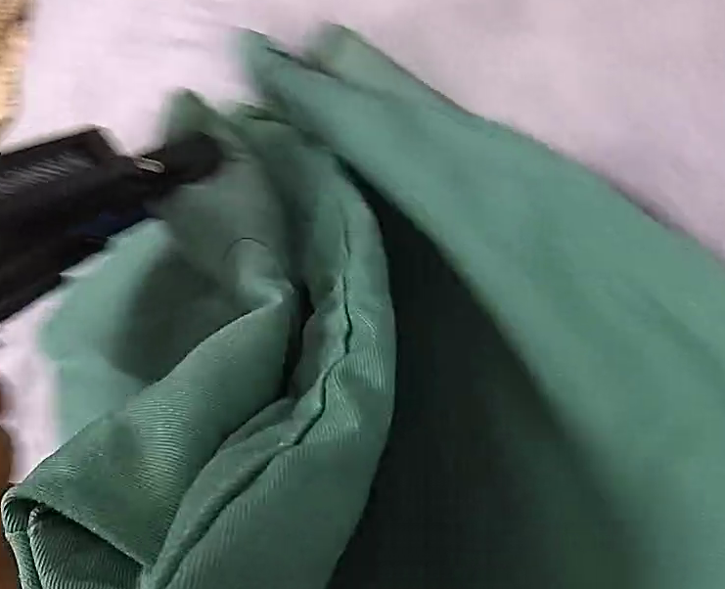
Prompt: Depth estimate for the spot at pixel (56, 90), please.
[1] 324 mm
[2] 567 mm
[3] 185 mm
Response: [2] 567 mm

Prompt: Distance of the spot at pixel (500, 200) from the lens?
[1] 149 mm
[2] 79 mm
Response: [1] 149 mm

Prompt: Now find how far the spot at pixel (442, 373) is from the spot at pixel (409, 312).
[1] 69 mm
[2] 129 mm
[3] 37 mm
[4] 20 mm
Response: [4] 20 mm

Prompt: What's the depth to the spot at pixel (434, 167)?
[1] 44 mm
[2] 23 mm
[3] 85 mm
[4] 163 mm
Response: [4] 163 mm

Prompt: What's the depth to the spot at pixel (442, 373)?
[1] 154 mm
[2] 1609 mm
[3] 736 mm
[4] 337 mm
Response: [1] 154 mm

